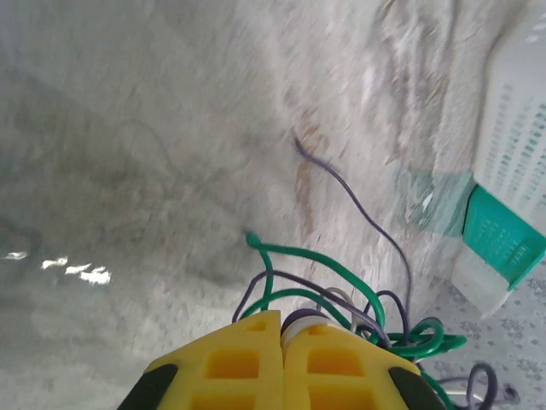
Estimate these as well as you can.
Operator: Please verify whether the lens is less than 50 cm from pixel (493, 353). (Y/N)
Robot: N
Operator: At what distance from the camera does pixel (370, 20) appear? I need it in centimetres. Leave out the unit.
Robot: 12.7
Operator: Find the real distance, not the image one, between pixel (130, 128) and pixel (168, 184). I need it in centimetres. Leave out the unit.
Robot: 2.1
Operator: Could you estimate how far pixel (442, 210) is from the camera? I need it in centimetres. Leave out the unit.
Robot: 37.8
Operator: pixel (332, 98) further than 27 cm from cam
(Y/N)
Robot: N
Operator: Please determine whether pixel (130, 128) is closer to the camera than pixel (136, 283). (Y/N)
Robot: Y
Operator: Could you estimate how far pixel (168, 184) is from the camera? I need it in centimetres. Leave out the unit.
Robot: 9.8
